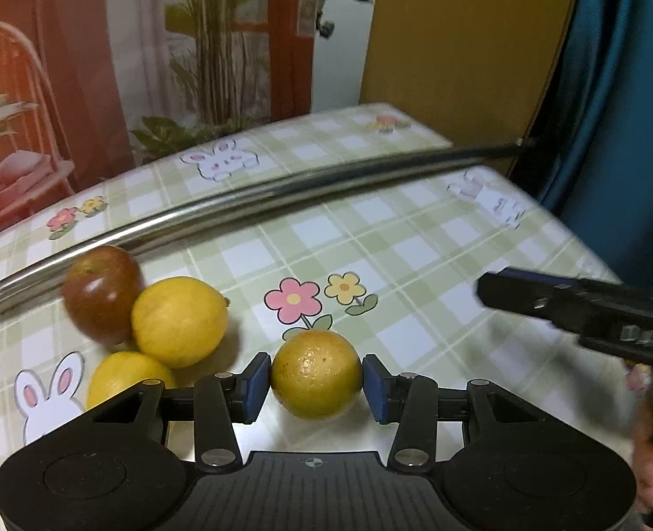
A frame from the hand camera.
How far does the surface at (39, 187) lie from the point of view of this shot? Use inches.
15.0 in
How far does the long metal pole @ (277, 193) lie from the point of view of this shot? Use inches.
10.9 in
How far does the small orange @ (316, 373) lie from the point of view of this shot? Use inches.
4.8 in
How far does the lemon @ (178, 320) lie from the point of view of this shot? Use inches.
6.2 in
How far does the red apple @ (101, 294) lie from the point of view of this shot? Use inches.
6.2 in
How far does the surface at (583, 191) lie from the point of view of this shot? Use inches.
16.3 in
